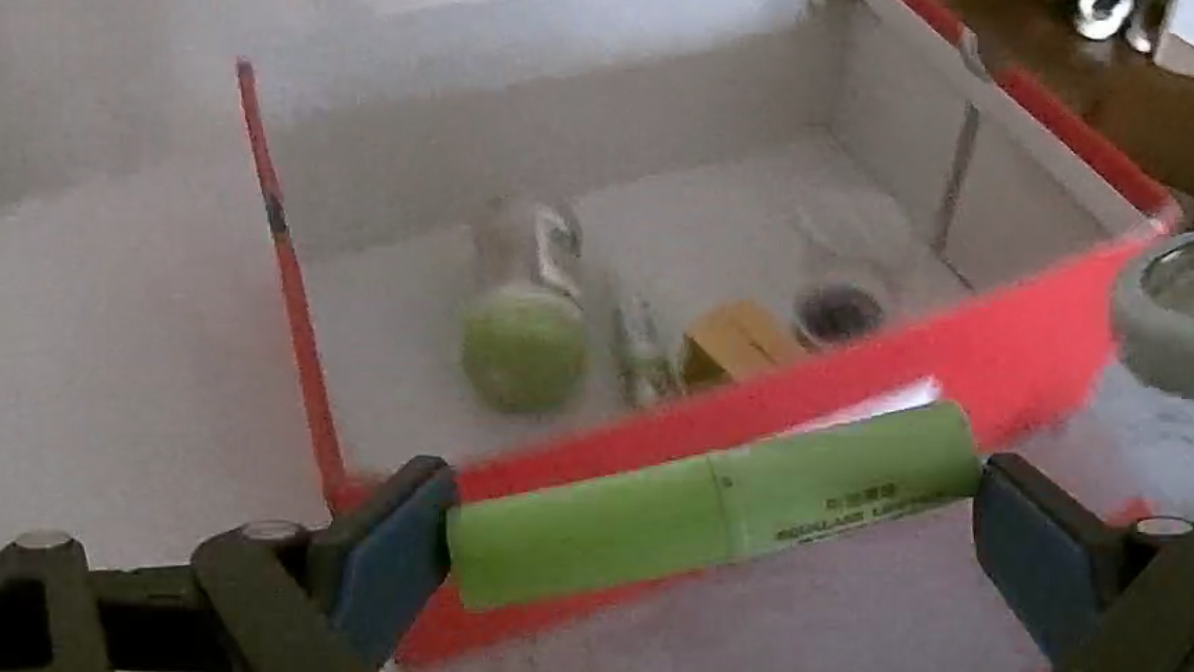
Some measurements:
If the camera turned away from the green tube located at (784,492) by mistake, from which edge of the view would the green tube located at (784,492) leave, right or left?
=> right
If the green tube located at (784,492) were pushed to the right in the image, would it end up nearer the photo's centre?
=> no
